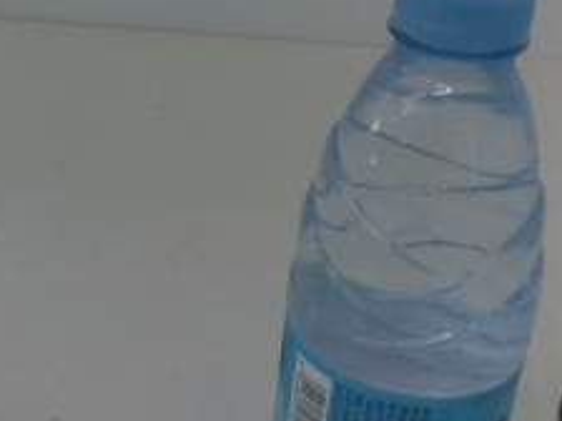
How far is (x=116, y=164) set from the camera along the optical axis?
493 millimetres

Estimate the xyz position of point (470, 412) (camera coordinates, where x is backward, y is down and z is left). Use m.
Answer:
(-0.292, 0.050, -0.046)

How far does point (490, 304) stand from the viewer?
0.911ft

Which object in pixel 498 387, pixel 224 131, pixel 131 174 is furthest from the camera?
pixel 224 131

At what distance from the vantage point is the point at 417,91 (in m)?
0.264

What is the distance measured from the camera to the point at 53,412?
1.168 feet

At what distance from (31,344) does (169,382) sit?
0.163 feet

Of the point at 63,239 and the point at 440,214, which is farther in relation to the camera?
the point at 63,239

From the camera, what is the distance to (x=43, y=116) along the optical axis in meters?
0.522

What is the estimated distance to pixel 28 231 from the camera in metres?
0.441

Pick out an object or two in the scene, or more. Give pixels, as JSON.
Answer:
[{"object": "water bottle", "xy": [422, 251]}]

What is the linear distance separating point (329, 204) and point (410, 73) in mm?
39

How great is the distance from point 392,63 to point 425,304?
0.057m

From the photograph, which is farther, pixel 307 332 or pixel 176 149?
pixel 176 149

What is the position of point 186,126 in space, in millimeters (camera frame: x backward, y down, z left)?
(-532, -39, 44)

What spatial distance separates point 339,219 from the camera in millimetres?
278

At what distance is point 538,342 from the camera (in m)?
0.414

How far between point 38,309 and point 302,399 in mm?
131
